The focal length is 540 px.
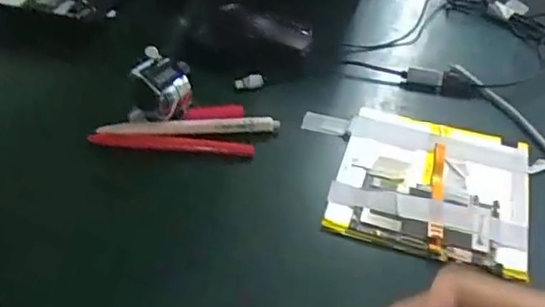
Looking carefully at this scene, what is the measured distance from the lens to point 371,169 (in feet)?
1.278

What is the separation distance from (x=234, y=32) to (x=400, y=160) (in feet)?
0.656

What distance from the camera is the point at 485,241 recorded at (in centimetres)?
34.2

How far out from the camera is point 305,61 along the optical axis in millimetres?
472

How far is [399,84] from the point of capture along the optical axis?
0.472 metres

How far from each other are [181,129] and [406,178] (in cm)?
17.2

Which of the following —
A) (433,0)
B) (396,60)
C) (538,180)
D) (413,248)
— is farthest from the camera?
(433,0)

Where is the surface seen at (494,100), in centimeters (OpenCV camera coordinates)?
(18.6, -4.4, 45.1)

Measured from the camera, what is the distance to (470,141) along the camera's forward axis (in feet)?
1.356

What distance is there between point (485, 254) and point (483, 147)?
0.337ft

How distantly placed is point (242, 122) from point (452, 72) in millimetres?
189

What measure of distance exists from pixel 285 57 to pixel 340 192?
5.93 inches

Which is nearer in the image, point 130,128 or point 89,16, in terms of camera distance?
point 130,128

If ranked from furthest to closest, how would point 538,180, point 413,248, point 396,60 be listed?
point 396,60 > point 538,180 > point 413,248

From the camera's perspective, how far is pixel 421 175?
0.387 metres

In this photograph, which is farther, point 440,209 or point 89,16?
point 89,16

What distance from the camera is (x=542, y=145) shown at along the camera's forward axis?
1.343ft

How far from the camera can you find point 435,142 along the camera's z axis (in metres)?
0.408

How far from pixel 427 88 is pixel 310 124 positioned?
0.111 meters

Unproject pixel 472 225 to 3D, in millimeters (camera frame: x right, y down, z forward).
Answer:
(131, 47, 350)

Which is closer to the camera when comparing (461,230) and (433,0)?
(461,230)

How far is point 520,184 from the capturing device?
0.385 metres

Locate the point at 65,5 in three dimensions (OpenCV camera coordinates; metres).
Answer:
(-0.199, -0.143, 0.517)
